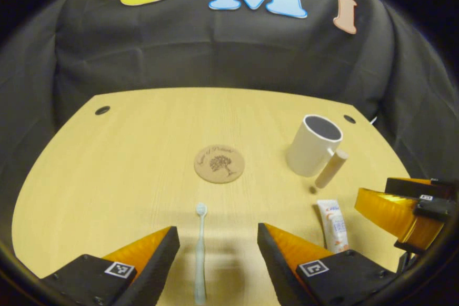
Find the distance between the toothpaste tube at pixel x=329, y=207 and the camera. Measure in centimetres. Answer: 23.5 centimetres.
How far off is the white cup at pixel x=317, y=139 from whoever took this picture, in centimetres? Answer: 25.8 centimetres.
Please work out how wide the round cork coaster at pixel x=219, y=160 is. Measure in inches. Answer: 4.0 inches.
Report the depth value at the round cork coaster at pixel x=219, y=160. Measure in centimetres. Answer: 34.5 centimetres.
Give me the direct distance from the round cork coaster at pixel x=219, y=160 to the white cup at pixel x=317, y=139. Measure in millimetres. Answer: 197 millimetres.
